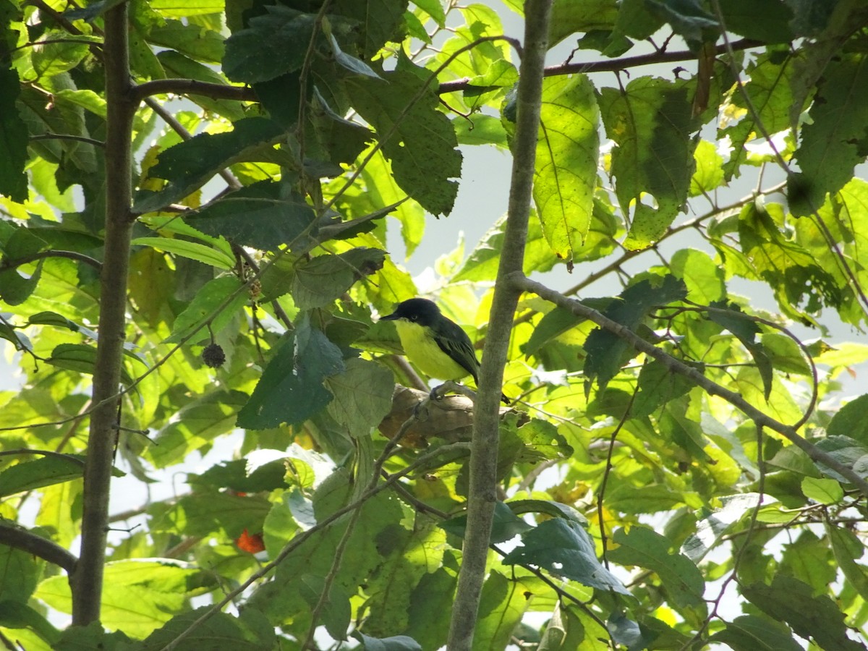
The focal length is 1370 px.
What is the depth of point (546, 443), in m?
0.97
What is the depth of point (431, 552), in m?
1.00
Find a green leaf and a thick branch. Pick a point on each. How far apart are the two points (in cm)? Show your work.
Green leaf: pixel (567, 161), depth: about 89.1 cm
Thick branch: pixel (617, 64), depth: about 85.7 cm
Gap in the image plane: about 6.3 cm
Depth gap = 89.1 - 85.7 = 3.4 cm
Total distance = sqrt(gap in the image plane^2 + depth gap^2) = sqrt(6.3^2 + 3.4^2) = 7.2 cm
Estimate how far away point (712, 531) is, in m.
0.94
